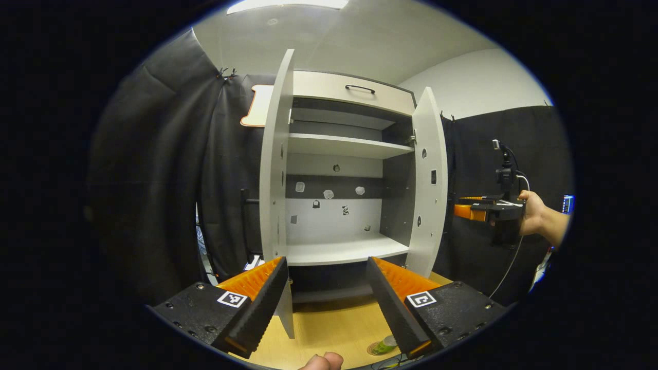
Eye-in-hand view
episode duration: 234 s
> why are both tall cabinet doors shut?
They're not, both are open.
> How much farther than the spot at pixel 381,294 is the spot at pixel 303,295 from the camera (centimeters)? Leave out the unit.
40.9
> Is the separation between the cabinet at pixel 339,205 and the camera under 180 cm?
Yes
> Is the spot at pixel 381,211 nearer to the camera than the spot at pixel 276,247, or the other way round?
spot at pixel 276,247
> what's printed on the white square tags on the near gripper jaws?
Each tag has a black square marker pattern on it, like a fiducial.
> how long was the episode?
The episode lasted 234 s.
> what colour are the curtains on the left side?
The curtains on the left are black.
